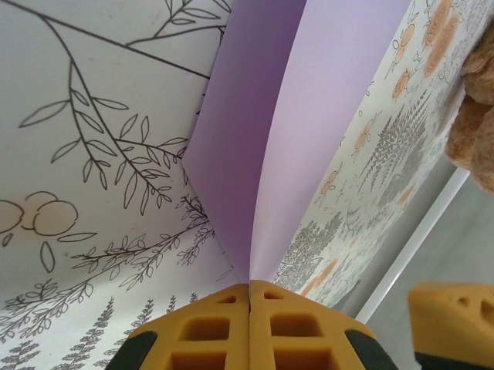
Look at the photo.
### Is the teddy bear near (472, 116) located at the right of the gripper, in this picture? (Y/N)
Y.

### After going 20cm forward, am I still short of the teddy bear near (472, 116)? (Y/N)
Y.

